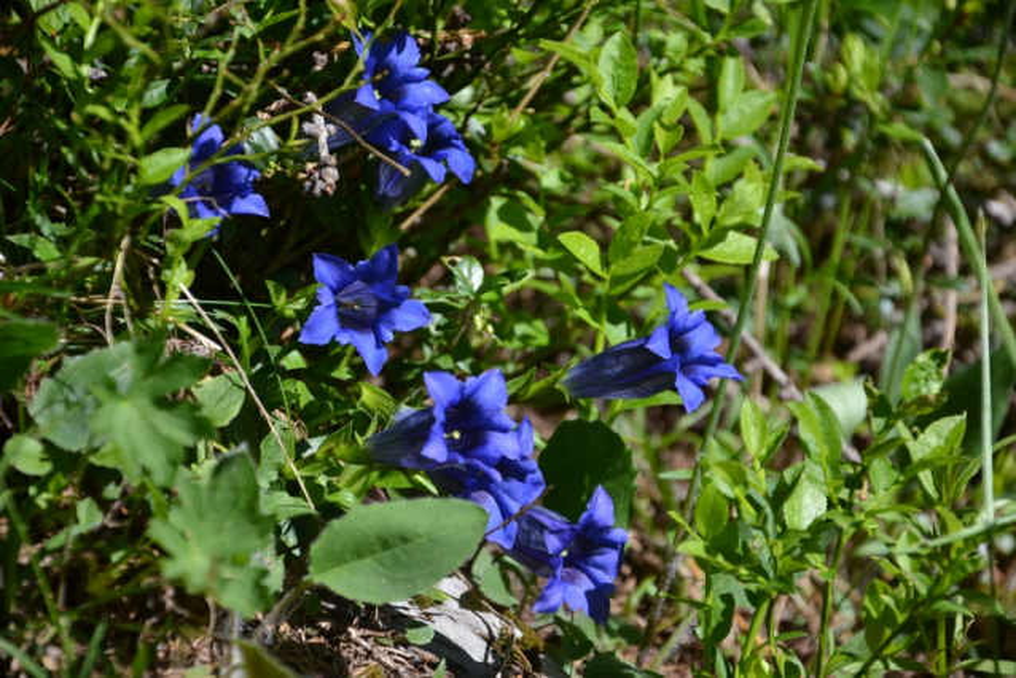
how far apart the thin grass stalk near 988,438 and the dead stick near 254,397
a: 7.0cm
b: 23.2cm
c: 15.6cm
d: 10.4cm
b
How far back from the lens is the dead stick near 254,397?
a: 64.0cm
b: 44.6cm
b
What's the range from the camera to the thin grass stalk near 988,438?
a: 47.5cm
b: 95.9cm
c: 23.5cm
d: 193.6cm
a
